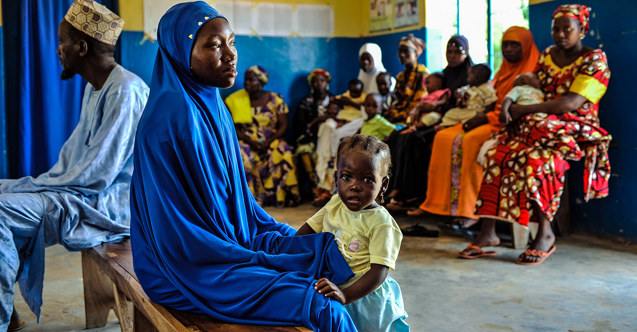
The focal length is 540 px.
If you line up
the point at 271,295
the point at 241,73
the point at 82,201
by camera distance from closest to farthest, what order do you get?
the point at 271,295 → the point at 82,201 → the point at 241,73

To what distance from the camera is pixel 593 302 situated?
313cm

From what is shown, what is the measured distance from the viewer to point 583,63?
4.22 m

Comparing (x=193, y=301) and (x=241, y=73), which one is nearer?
(x=193, y=301)

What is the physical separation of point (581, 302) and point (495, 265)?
869 mm

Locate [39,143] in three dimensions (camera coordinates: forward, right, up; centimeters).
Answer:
(669, -347, 28)

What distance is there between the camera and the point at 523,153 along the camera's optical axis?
13.6 ft

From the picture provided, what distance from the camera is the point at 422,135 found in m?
5.33

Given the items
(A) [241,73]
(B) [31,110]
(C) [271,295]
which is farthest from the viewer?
(A) [241,73]

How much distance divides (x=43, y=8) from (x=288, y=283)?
631 cm

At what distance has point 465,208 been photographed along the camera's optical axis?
4680mm

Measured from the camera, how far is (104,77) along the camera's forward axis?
311 centimetres

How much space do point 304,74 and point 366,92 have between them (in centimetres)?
144

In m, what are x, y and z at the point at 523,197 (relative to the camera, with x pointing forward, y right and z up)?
(4.08, 1.56, -0.24)

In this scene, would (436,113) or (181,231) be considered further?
(436,113)

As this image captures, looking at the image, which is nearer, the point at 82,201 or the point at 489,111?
the point at 82,201

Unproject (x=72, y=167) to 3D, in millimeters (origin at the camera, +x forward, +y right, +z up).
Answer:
(2969, -1355, -6)

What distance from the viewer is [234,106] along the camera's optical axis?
7.41m

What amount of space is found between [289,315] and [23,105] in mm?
6121

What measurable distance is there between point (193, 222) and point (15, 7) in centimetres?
615

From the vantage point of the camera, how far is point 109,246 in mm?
2756

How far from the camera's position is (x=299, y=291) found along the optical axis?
1.60 m

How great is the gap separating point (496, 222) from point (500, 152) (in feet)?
3.72
